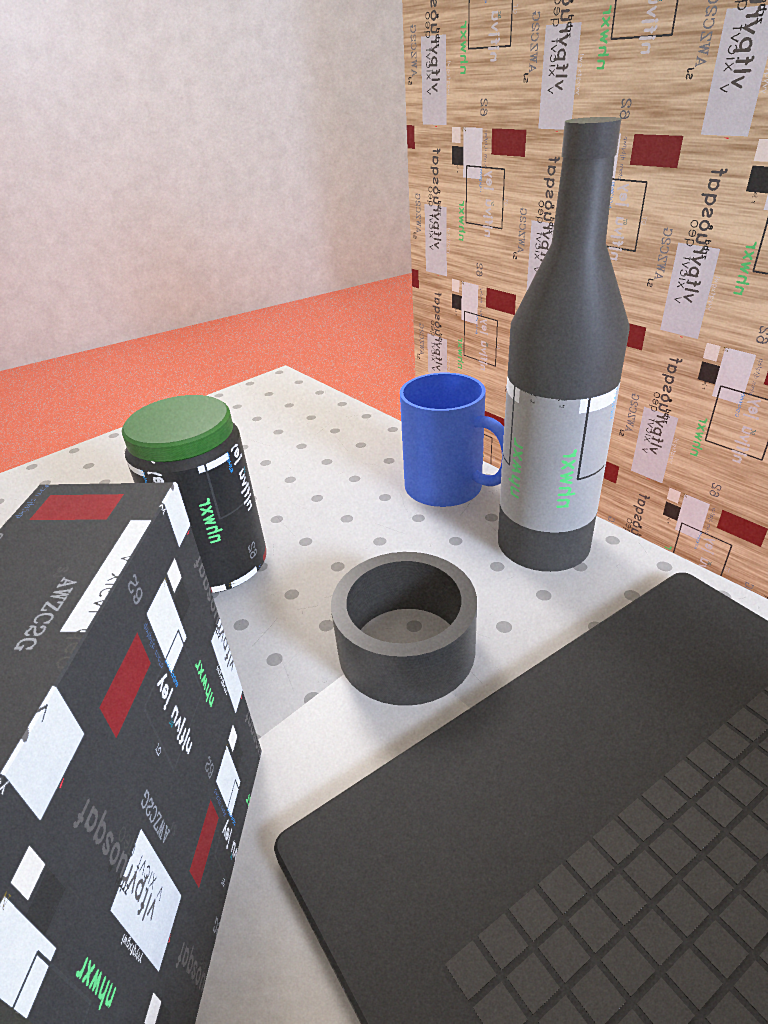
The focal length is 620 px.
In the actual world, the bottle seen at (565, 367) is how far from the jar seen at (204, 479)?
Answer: Straight line: 0.252 meters.
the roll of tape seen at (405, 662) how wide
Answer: 0.089 meters
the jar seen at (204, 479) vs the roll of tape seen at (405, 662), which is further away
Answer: My answer is the jar.
